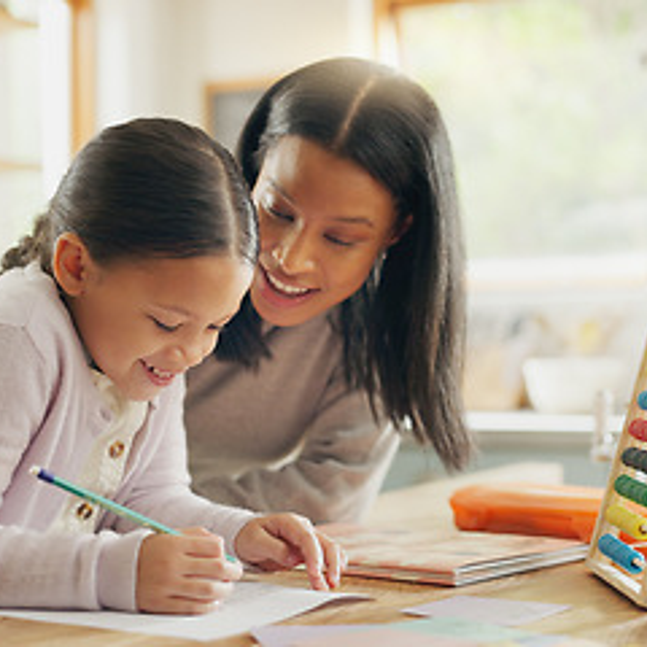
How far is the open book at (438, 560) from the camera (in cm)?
146.8
